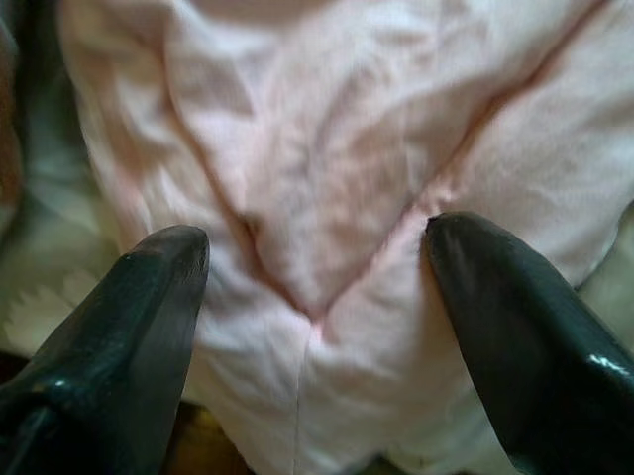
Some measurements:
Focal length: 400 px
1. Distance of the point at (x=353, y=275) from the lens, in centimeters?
10.9 centimeters
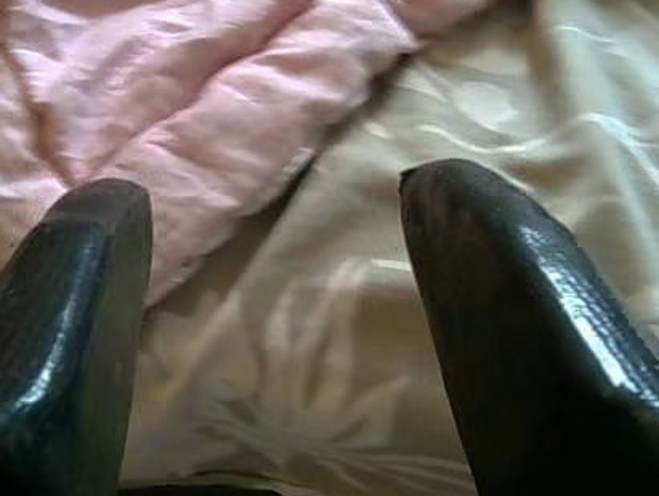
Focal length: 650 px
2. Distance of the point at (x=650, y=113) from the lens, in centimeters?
28.7 centimeters
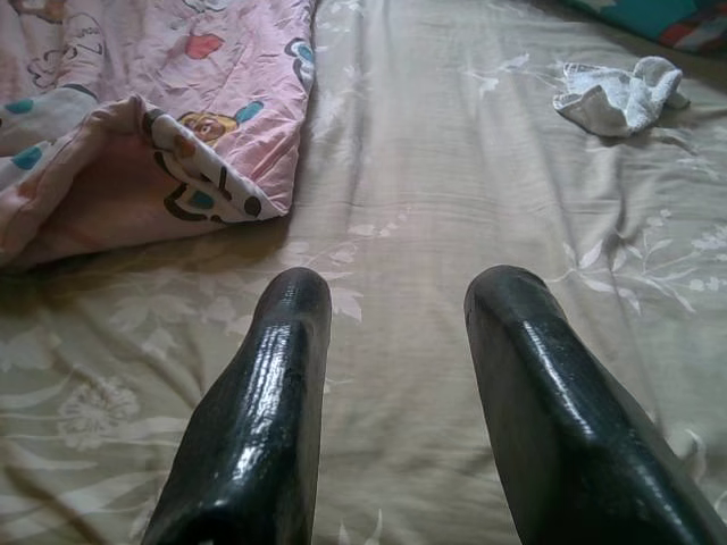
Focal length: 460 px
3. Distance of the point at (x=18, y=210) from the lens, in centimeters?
37.7 centimeters
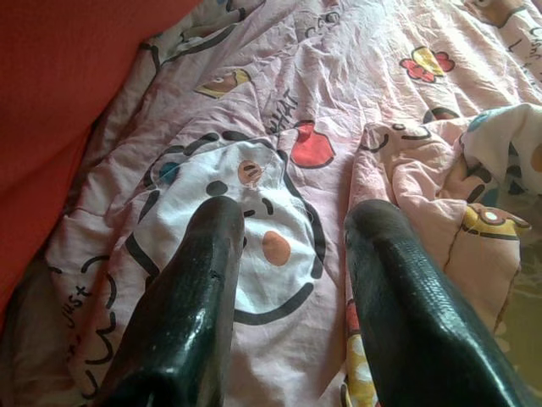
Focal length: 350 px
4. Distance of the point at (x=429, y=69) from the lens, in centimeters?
52.6 centimeters
